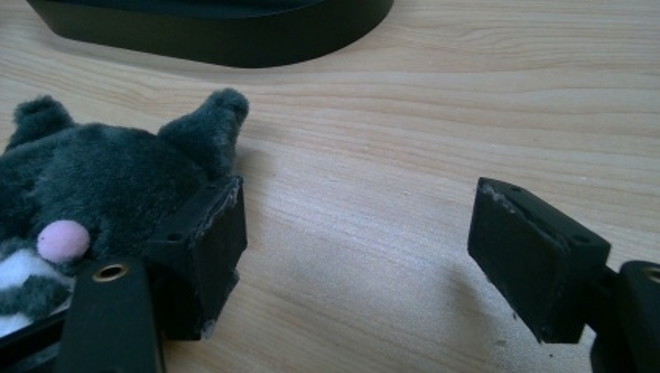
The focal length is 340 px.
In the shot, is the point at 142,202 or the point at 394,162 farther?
the point at 394,162

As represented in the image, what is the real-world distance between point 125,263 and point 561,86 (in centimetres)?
18.0

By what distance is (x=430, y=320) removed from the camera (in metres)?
0.103

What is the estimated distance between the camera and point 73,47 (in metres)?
0.233

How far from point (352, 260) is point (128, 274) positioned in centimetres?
7.2

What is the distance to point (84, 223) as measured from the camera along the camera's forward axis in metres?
0.087

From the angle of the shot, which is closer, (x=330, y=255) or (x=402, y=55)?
(x=330, y=255)

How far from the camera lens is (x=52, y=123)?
12.9cm

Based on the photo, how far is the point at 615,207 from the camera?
11.6 cm

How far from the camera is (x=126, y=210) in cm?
9.3

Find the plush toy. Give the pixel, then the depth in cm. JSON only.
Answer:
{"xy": [101, 176], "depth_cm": 9.3}

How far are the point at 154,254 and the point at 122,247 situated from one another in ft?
0.113

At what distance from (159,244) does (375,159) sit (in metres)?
0.096

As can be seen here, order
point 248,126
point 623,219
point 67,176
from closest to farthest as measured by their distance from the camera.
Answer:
point 67,176 → point 623,219 → point 248,126

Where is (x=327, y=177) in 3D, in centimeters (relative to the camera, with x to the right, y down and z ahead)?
(0.0, -0.4, 14.0)

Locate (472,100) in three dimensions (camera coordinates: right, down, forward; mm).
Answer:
(66, -40, 154)

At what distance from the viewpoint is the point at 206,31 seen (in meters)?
0.181

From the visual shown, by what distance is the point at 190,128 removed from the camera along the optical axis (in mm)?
122
